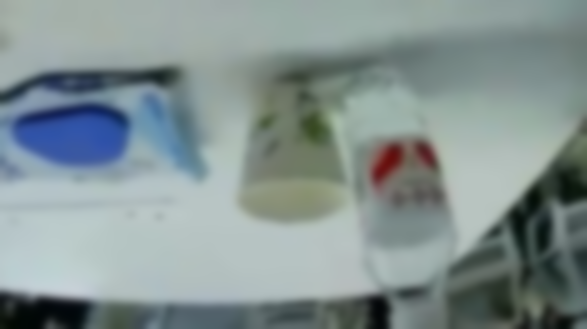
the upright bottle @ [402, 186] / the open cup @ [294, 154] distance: 6.5cm
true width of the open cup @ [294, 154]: 5.8cm
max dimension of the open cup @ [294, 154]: 9.7cm
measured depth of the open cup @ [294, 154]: 23.0cm
